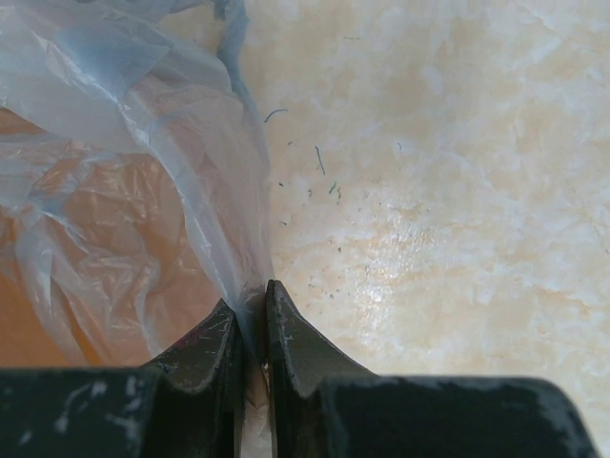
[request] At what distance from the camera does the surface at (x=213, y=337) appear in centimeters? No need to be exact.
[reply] Depth: 9 centimetres.
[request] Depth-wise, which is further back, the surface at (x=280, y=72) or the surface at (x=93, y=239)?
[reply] the surface at (x=280, y=72)
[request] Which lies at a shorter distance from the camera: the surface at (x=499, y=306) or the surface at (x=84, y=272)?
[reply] The surface at (x=84, y=272) is nearer.
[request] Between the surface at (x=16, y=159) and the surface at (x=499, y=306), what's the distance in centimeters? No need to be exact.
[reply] Just about 40 centimetres.
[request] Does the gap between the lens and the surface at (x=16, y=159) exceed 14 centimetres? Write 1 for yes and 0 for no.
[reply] 1
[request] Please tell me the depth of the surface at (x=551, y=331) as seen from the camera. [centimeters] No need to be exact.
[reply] The surface at (x=551, y=331) sits about 38 centimetres away.
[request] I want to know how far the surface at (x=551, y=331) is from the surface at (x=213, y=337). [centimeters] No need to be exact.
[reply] Approximately 38 centimetres.
